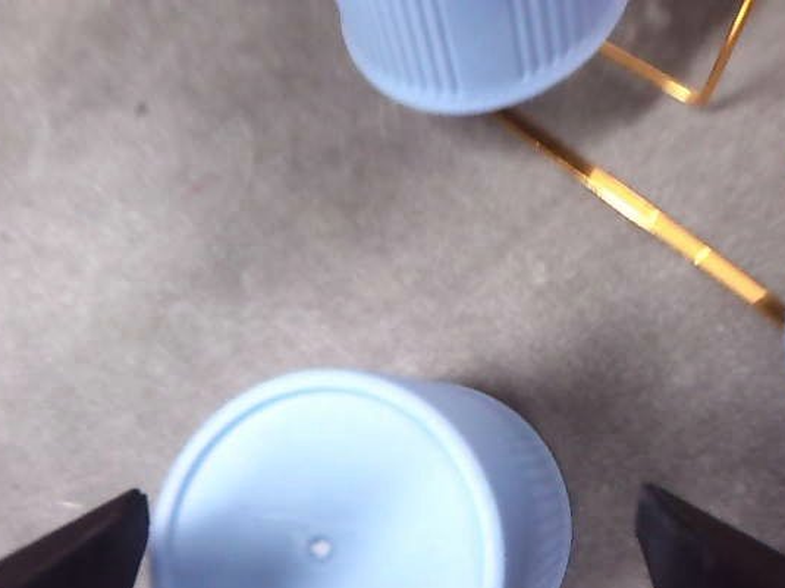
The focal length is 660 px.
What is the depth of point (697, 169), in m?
0.207
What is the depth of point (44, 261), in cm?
25.1
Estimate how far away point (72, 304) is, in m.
0.244
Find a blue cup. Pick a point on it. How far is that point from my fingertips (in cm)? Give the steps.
Where the fingertips would meet: pixel (396, 508), depth ≈ 12.3 cm
Blue cup: pixel (454, 57), depth ≈ 14.9 cm
Ahead = object depth - fingertip depth = 14.9 - 12.3 = 2.6 cm
Right of the fingertips ≈ 1.3 cm
Down from the fingertips ≈ -9.5 cm
Straight-line distance = √(ahead² + right² + down²) = √(2.6² + 1.3² + (-9.5)²) = 9.9 cm
